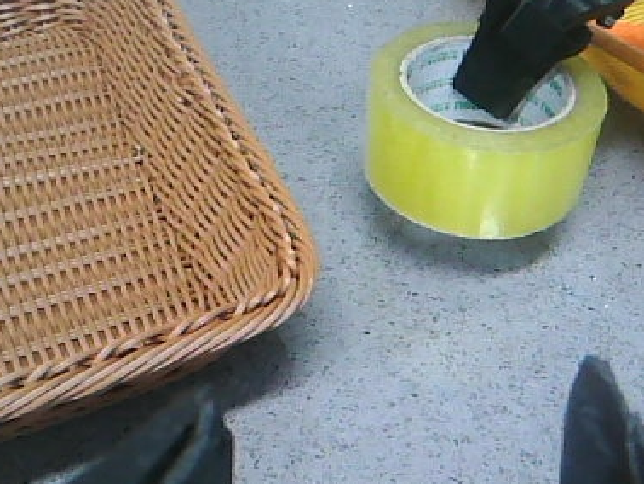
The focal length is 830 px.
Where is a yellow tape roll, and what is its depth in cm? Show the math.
Pixel: (467, 172)
Edge pixels: (369, 104), (590, 166)
Apparent size = sqrt((590 - 369)^2 + (166 - 104)^2) = 230 px
Physical size: about 10.4 cm
Depth = focal length * physical size / apparent size = 830 * 10.4 / 230 = 37.5 cm
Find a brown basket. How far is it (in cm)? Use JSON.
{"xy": [84, 227], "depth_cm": 39.4}
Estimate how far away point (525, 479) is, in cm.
33.5
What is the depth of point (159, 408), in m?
0.34
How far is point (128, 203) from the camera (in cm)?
40.6
